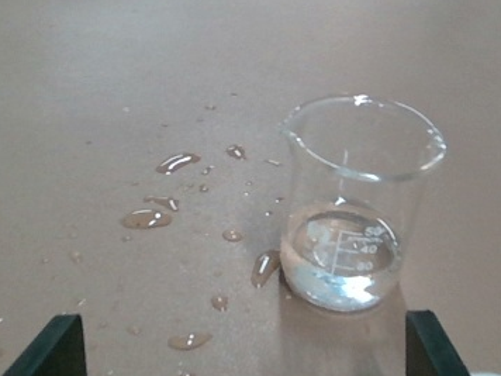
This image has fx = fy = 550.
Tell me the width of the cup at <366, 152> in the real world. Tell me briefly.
About 1.8 inches, judging by the image.
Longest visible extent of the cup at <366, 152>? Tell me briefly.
2.9 inches.
